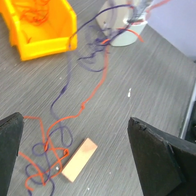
Q1. Give me the longest visible dimension of the small wooden block seen at column 80, row 159. (in cm)
A1. 7.6

Q2. What gripper opening do I need for the small wooden block seen at column 80, row 159? (in cm)
A2. 2.8

Q3. Looking at this photo, what's the depth of the small wooden block seen at column 80, row 159? (in cm)
A3. 29.4

